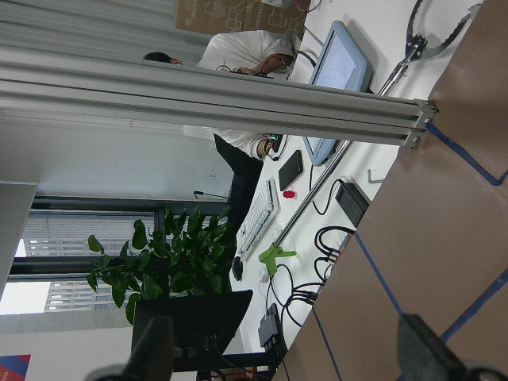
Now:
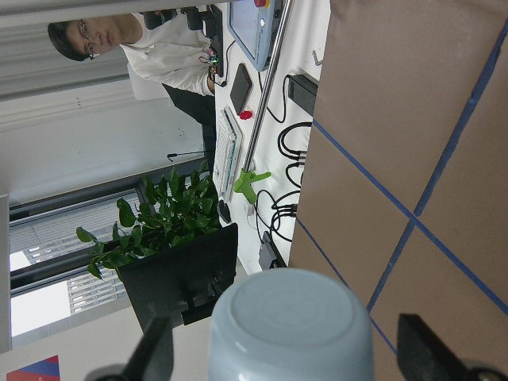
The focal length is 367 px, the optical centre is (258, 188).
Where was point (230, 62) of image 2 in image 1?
[288, 144]
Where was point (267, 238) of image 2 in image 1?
[273, 310]
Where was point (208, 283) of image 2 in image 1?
[206, 337]
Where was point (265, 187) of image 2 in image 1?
[286, 263]
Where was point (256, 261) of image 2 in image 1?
[255, 328]
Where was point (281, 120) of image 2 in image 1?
[321, 212]
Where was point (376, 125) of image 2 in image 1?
[412, 263]
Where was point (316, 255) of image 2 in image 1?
[321, 350]
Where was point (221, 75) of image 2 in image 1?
[275, 151]
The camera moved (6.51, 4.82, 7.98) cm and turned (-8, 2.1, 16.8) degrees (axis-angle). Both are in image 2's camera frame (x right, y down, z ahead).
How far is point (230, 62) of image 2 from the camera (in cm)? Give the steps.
In image 1: (288, 144)
Lens distortion: small
Without the rotation = (288, 144) rotated by (8, -2.1, -16.8) degrees = (253, 87)
Parallax in y = 87 - 62 = 25 px
Pixels from centre = 87 - 188 = -101 px
Depth = (focal length * move down - pixels from centre * move ahead) / parallax = (367 * 4.82 - (-101) * 7.98) / 25 = (1768.94 - (-805.98)) / 25 = 2574.92 / 25 = 103.0 cm
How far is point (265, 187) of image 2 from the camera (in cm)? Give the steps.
In image 1: (286, 263)
Lens distortion: small
Without the rotation = (286, 263) rotated by (8, -2.1, -16.8) degrees = (285, 202)
Parallax in x = 285 - 265 = 20 px
Pixels from centre = 285 - 258 = 27 px
Depth = (focal length * move right - pixels from centre * move ahead) / parallax = (367 * 6.51 - 27 * 7.98) / 20 = (2389.17 - 215.46) / 20 = 2173.71 / 20 = 108.7 cm
